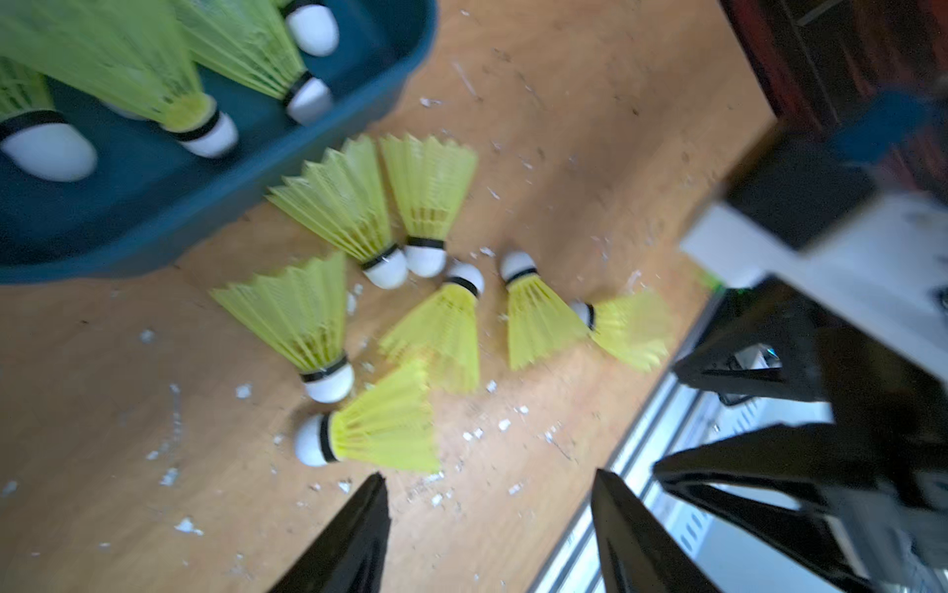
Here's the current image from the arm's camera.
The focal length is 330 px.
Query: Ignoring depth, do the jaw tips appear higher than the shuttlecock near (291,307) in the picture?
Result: No.
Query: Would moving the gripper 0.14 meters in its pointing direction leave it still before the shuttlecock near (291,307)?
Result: No
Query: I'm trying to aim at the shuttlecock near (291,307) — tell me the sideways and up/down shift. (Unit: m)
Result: I'd say 0.097 meters to the left and 0.008 meters up.
